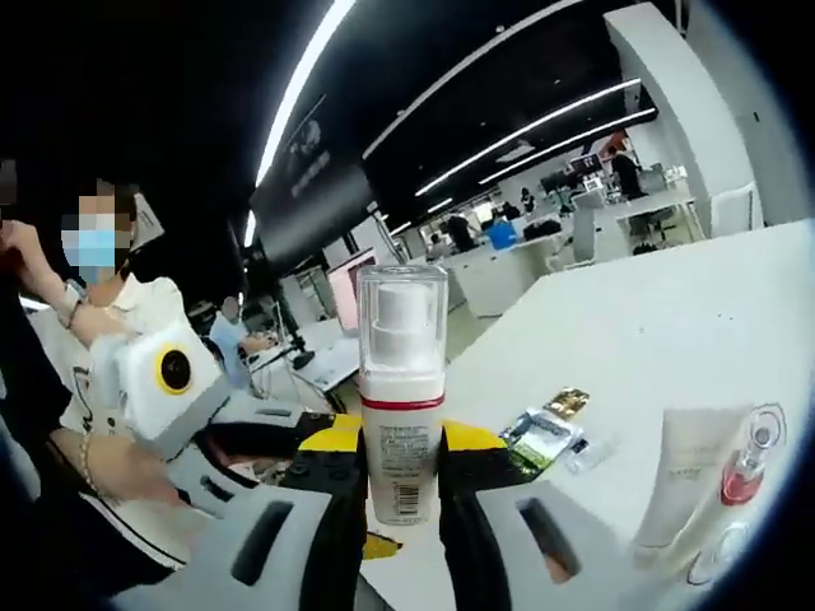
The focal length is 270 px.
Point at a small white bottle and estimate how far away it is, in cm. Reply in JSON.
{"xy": [403, 298], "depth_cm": 7.6}
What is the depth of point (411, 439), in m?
0.085
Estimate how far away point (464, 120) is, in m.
3.251
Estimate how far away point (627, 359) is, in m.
0.354
